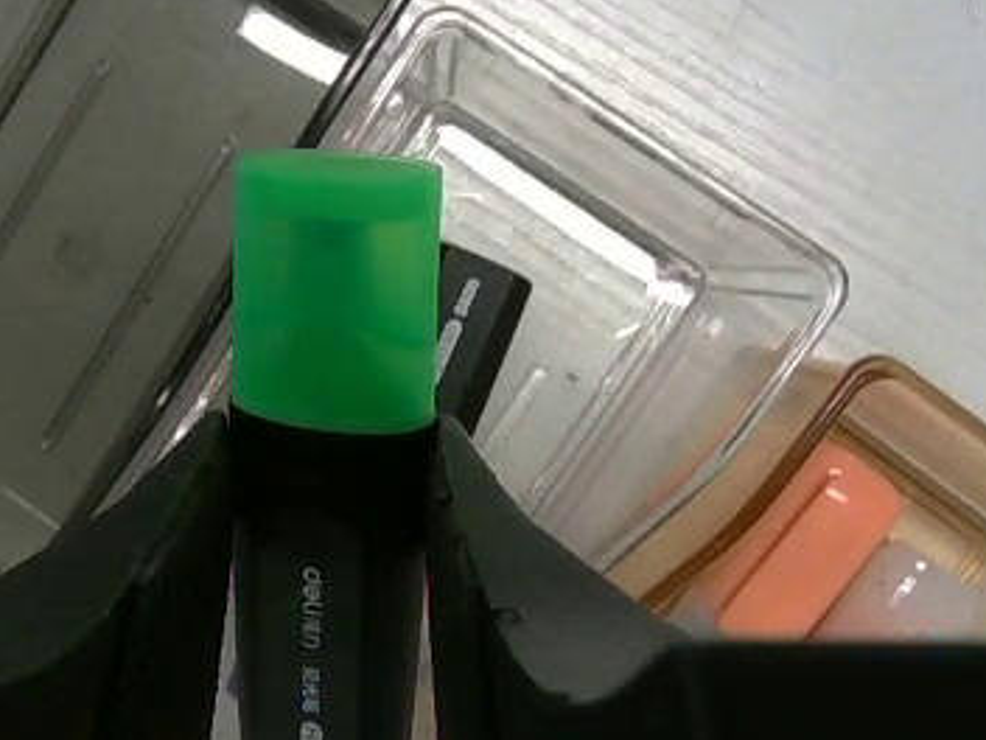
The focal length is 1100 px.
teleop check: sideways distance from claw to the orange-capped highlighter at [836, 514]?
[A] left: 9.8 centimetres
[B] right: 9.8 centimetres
B
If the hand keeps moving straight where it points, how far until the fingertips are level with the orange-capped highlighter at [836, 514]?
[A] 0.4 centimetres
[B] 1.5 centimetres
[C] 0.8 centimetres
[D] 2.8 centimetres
D
